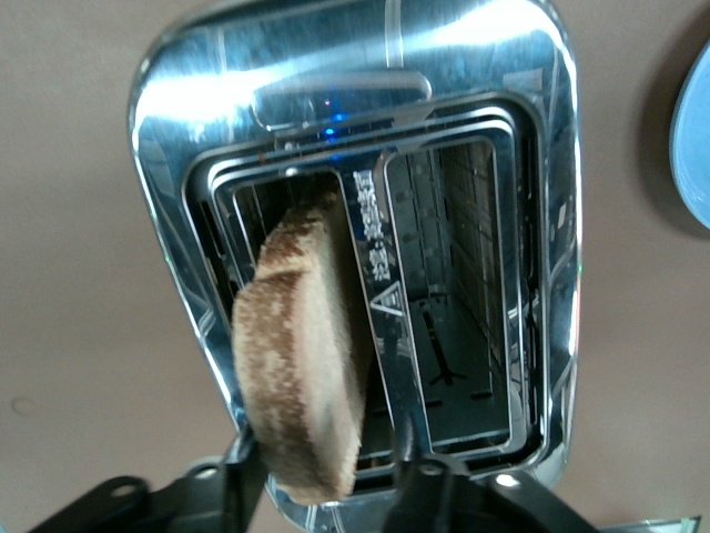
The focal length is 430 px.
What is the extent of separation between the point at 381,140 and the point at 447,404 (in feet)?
0.428

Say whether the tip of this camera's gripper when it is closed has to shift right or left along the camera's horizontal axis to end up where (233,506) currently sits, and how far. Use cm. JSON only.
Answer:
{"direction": "left", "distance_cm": 2.3}

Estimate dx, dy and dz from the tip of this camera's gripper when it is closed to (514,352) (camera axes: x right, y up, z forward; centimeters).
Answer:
(7.6, 2.8, 1.6)

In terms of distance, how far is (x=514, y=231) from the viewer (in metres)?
0.158

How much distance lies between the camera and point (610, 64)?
0.300 meters

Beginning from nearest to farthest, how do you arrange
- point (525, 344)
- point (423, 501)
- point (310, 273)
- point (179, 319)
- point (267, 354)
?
1. point (423, 501)
2. point (267, 354)
3. point (310, 273)
4. point (525, 344)
5. point (179, 319)

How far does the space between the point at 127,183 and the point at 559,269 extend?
12.00 inches

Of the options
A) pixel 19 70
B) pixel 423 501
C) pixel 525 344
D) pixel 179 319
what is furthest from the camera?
pixel 179 319

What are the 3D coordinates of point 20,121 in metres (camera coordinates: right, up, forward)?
(-0.240, 0.106, 0.303)

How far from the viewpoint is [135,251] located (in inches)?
13.57

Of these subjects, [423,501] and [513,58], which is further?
[513,58]

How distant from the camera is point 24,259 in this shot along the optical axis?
34.5 centimetres

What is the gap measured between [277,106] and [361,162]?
0.032 metres

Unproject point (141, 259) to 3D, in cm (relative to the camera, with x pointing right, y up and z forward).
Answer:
(-17.6, 1.0, 34.8)

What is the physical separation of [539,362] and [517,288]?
0.122 ft

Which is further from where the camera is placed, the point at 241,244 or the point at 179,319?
the point at 179,319

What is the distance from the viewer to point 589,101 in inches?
12.19

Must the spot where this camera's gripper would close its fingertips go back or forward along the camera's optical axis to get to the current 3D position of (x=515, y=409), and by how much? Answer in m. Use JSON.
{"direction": "forward", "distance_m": 0.029}

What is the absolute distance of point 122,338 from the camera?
37.7cm

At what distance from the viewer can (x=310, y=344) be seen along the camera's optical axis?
129 mm

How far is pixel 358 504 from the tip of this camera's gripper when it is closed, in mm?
67

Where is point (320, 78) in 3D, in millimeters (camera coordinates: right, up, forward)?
(-12, 60, 132)

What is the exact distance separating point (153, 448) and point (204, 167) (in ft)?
1.275

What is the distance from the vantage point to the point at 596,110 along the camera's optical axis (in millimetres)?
312

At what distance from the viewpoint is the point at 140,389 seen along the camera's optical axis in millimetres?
400

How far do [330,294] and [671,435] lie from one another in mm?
475

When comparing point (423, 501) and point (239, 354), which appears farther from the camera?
point (239, 354)
